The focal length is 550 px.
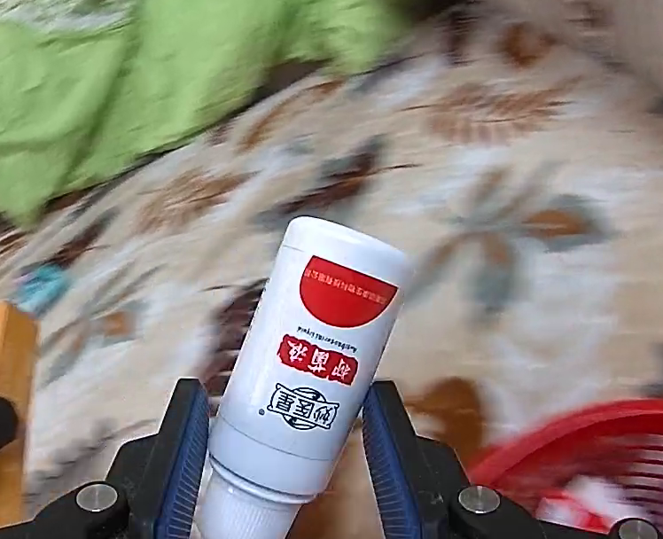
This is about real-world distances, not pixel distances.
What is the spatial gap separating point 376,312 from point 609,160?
346 millimetres

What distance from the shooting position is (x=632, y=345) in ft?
0.879

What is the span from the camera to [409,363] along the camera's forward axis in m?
0.310

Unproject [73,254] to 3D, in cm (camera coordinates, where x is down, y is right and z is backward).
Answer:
(-1.6, -31.5, -61.4)

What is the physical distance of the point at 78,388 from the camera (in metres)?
0.410

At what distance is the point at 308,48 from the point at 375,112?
27.7cm

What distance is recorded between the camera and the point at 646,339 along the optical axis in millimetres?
266

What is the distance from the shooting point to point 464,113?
515 millimetres

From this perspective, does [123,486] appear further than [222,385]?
No

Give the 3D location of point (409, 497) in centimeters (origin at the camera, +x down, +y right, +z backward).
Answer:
(3.8, 1.3, -8.4)

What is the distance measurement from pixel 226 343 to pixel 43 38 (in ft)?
2.195

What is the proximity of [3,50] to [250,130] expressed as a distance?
46.2cm

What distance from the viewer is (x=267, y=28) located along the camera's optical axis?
0.735m

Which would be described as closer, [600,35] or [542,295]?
[542,295]

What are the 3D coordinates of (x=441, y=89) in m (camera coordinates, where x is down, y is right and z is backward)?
(-0.199, 0.126, -0.578)

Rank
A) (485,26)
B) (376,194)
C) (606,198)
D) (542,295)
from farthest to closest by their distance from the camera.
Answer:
(485,26), (376,194), (606,198), (542,295)

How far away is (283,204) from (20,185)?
1.529ft

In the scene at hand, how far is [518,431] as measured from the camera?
0.262 meters

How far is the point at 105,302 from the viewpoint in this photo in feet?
1.641

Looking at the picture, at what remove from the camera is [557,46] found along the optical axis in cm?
56.0

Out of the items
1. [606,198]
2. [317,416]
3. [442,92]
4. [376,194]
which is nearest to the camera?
[317,416]

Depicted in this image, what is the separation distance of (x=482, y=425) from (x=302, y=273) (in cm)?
19.8
